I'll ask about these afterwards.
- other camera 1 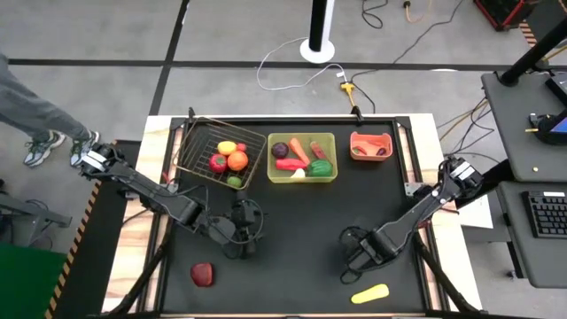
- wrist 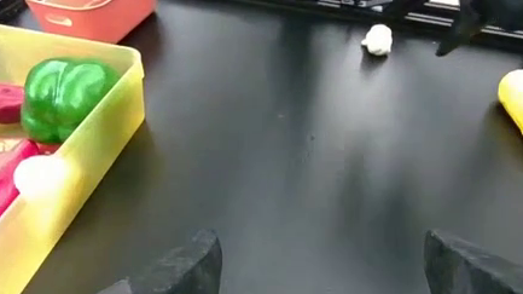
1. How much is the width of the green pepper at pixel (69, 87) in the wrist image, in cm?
7.8 cm
